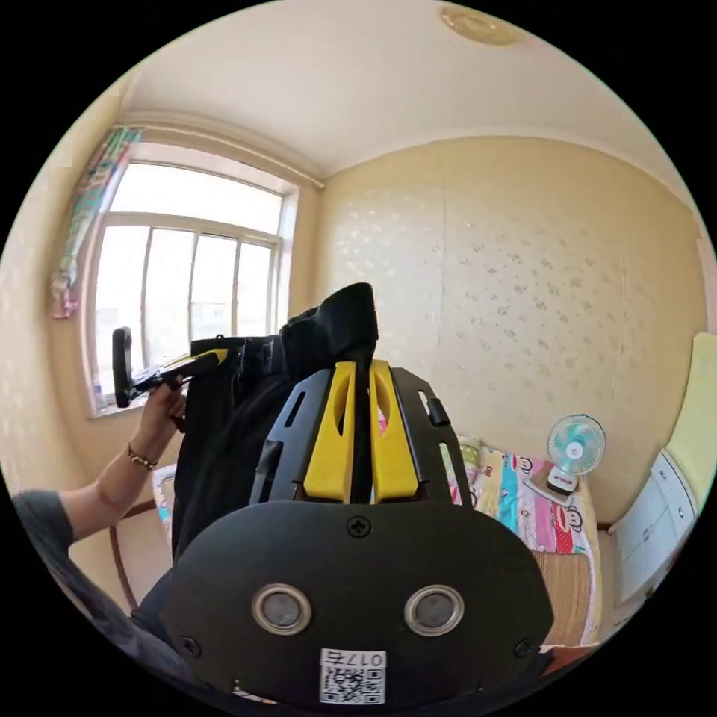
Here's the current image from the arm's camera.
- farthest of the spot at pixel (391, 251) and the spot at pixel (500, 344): the spot at pixel (391, 251)
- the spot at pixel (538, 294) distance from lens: 0.991 metres
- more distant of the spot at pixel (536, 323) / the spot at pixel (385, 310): the spot at pixel (385, 310)
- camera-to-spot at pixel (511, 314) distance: 1.116 metres
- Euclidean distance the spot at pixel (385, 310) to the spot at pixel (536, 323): 1.125 metres
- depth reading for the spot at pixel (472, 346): 1.292 metres
